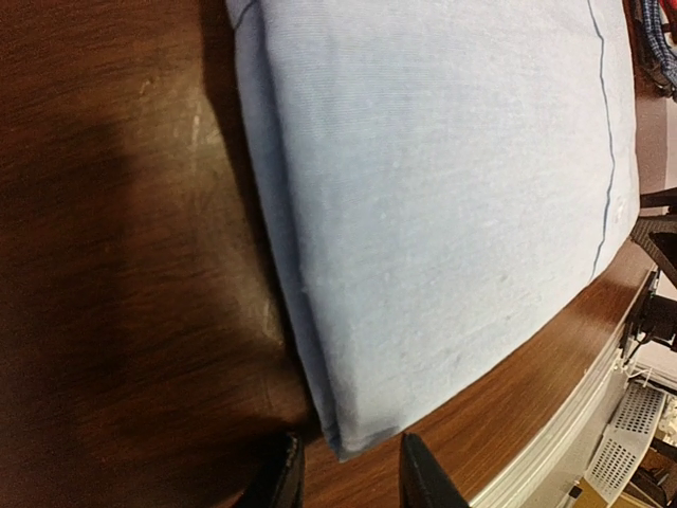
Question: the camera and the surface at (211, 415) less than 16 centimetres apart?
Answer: yep

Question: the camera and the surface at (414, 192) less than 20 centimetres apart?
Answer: yep

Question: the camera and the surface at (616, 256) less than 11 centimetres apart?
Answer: nope

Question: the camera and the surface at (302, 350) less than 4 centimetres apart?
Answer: nope

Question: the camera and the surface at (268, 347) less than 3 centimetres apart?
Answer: nope

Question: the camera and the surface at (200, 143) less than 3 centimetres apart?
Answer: nope

